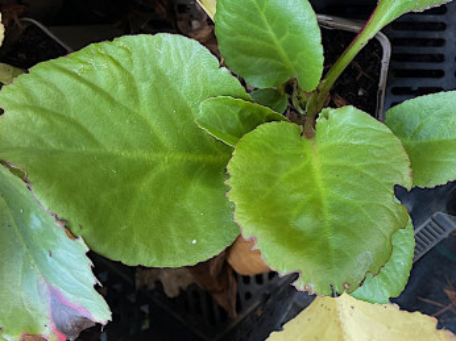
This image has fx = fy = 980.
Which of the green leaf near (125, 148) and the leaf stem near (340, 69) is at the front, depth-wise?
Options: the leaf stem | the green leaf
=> the green leaf
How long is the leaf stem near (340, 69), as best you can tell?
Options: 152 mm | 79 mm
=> 79 mm
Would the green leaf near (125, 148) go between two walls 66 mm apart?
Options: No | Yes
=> No
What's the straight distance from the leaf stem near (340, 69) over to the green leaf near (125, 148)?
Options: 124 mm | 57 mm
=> 124 mm
